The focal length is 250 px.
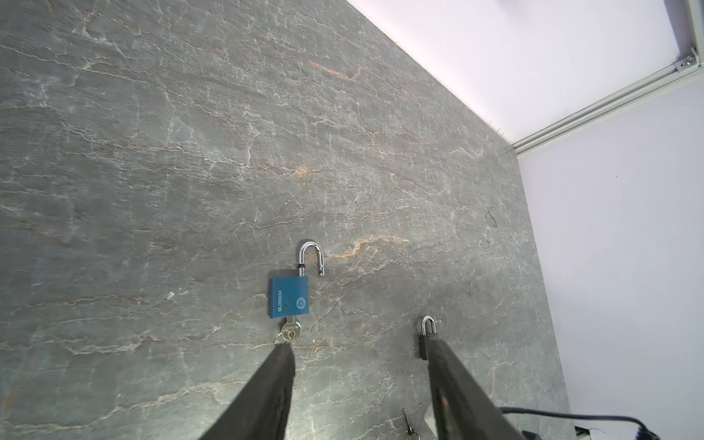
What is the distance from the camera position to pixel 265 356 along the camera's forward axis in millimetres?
227

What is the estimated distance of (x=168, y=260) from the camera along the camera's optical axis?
0.669ft

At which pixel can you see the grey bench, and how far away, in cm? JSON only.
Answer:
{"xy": [191, 152], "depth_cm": 23.6}

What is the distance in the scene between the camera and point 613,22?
19.98 inches

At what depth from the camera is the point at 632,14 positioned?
494mm

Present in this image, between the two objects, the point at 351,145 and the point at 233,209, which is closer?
the point at 233,209

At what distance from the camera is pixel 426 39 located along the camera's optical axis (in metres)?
0.55

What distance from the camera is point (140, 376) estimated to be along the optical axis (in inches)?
6.98

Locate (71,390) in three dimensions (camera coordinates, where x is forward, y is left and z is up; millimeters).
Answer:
(158, 183, -104)

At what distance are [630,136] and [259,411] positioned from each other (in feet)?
3.07

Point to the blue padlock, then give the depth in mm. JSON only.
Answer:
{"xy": [288, 297], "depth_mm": 239}

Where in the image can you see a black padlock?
(422, 345)

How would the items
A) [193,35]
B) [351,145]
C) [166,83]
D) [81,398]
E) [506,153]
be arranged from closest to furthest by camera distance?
1. [81,398]
2. [166,83]
3. [193,35]
4. [351,145]
5. [506,153]

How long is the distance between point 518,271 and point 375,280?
1.415 ft

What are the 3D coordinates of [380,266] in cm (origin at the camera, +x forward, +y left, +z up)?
(33.4, -3.2, -6.3)

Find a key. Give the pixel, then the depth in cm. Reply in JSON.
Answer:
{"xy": [292, 330], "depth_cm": 23.8}

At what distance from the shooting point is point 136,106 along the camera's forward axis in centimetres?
22.0

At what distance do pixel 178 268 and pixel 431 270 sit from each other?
330 millimetres

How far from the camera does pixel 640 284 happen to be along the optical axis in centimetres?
54.4

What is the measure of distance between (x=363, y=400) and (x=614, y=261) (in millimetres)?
684

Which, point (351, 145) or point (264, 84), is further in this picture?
point (351, 145)
